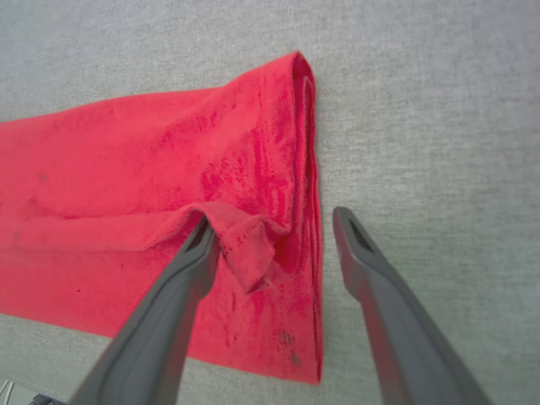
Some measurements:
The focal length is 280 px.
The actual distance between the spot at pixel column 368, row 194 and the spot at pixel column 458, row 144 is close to 4.2 cm.
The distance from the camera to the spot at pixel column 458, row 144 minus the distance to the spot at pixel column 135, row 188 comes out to -3.4 cm.
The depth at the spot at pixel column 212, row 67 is 15.3 cm.
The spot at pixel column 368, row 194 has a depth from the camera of 11.9 cm.
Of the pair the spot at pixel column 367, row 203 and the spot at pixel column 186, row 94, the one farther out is the spot at pixel column 186, row 94.
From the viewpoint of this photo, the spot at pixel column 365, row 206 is 11.9 cm away.
